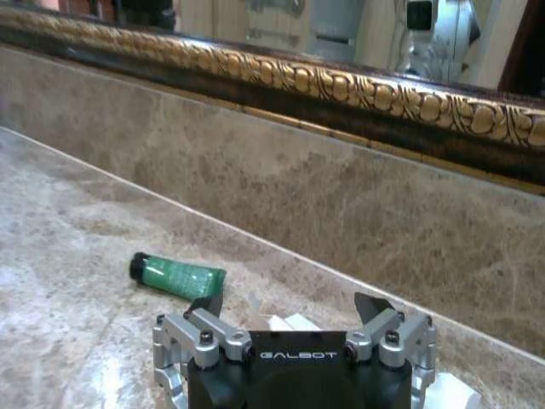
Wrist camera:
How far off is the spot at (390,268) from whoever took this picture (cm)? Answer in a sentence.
Measured from the camera, the spot at (390,268) is 31.4 centimeters away.
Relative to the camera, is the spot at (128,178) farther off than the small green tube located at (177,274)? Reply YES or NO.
YES.
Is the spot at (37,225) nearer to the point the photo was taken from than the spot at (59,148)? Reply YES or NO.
YES.
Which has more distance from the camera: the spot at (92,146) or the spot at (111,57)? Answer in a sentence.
Of the spot at (111,57) and the spot at (92,146), the more distant from the viewpoint is the spot at (92,146).
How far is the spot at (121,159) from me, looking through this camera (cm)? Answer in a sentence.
Relative to the camera, the spot at (121,159) sits at a depth of 44.5 centimeters.
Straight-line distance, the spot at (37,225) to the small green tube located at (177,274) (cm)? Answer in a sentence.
The vector from the spot at (37,225) to the small green tube located at (177,274) has a length of 22.5 centimeters.
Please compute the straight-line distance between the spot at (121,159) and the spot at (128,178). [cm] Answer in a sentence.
In the real scene, the spot at (121,159) and the spot at (128,178) are separated by 2.4 centimeters, point to point.
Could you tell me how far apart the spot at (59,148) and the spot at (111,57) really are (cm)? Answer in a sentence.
The direct distance between the spot at (59,148) and the spot at (111,57) works out to 23.4 centimeters.
